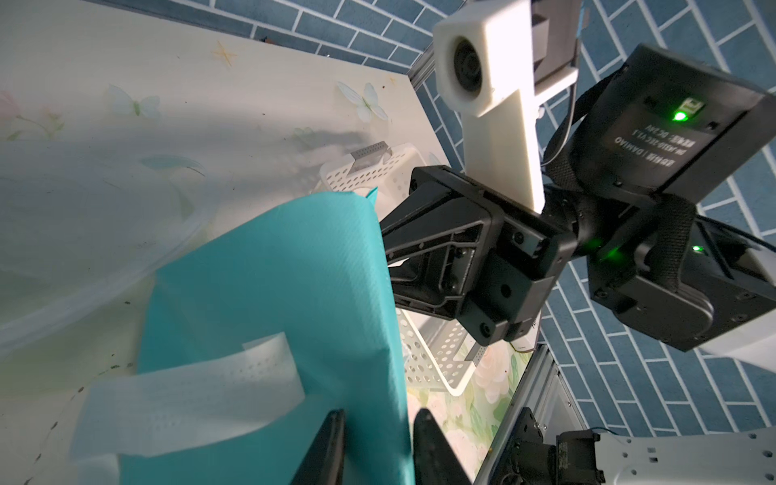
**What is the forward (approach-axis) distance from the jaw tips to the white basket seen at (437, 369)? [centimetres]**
Roughly 16.4 centimetres ahead of the tips.

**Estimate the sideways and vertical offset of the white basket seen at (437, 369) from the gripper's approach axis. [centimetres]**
Go 6.8 centimetres to the right and 15.9 centimetres down.

